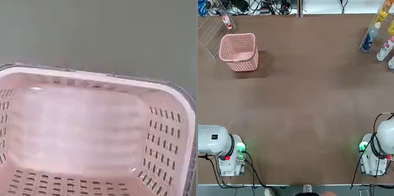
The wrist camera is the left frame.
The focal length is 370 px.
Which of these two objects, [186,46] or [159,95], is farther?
[186,46]

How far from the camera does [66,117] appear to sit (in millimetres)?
643

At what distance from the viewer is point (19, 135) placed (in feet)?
2.089

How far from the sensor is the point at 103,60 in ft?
2.136

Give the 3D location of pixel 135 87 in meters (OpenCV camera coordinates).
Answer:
(0.050, -0.012, 0.514)

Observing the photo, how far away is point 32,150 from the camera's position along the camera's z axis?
2.101 feet

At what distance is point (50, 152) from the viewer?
644 mm

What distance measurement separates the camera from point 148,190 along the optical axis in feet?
1.881

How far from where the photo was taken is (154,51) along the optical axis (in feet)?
2.161

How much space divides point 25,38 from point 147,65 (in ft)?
0.697

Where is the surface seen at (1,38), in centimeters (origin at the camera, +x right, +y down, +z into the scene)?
(-16.4, -10.2, 63.2)

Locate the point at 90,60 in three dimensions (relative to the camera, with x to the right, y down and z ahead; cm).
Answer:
(-1.4, -6.2, 64.9)

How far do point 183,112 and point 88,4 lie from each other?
261 mm

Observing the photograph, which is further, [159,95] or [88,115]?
[88,115]

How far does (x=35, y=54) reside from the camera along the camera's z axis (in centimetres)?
63.9

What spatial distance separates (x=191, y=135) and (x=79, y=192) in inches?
7.83

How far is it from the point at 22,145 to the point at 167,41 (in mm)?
304

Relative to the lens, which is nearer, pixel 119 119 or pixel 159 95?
pixel 159 95

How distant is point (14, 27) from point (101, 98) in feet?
0.625

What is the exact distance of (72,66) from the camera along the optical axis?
646 millimetres

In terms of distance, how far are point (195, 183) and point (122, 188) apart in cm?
14.5
